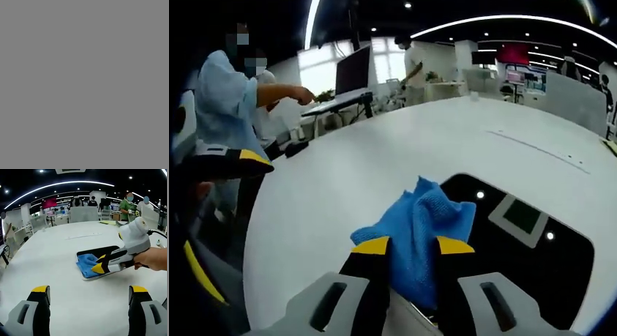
In this image, the depth of the cleaning cloth seen at (419,228) is roughly 11.1cm.
Of the spot at pixel (442,42) and the spot at pixel (305,66), the shallower in depth is the spot at pixel (305,66).
The distance separating the monitor seen at (353,70) and the cleaning cloth seen at (419,228) is roughly 81.8cm.
The image puts the monitor seen at (353,70) at a depth of 66.8cm.
The camera is separated from the spot at pixel (459,254) by 7.5cm.
Depth-wise, the spot at pixel (494,139) exceeds the spot at pixel (415,169) by 4.2cm.
